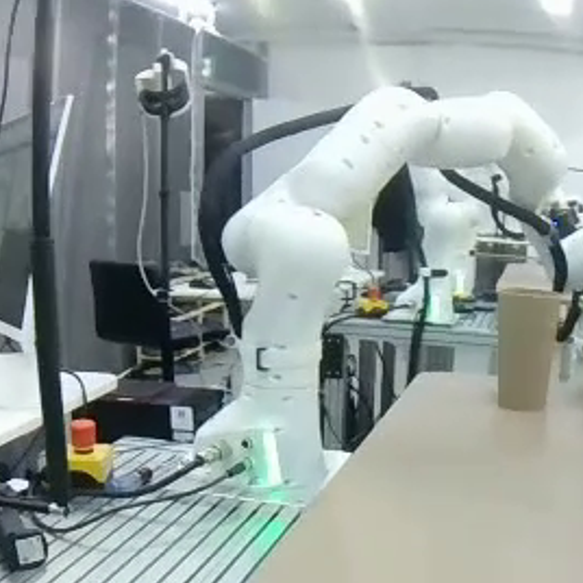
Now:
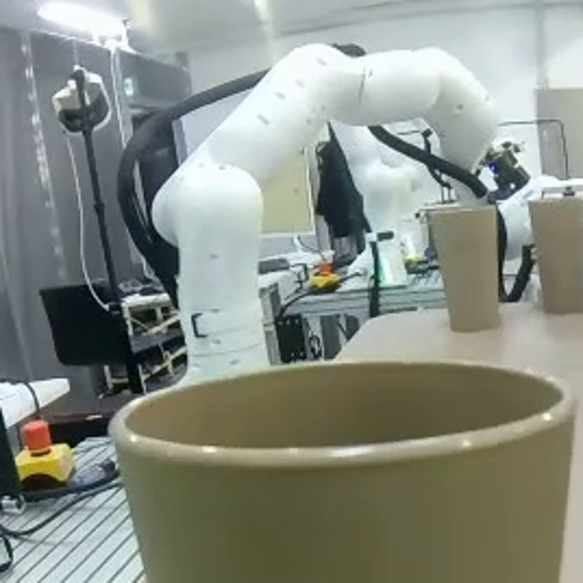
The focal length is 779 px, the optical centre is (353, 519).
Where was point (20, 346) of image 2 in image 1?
[58, 309]
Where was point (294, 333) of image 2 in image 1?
[334, 353]
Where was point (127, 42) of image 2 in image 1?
[212, 23]
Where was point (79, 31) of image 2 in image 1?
[167, 5]
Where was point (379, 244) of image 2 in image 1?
[432, 280]
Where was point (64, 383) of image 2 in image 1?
[111, 380]
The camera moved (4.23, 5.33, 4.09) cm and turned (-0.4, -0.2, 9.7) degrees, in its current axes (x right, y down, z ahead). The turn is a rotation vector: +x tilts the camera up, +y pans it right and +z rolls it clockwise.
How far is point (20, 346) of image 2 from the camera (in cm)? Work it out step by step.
In image 1: (58, 309)
Lens distortion: too large to triangulate
Depth by eye ≈ 428.4 cm
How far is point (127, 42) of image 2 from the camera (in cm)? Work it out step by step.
In image 1: (212, 23)
Lens distortion: too large to triangulate
Depth by eye ≈ 482.1 cm
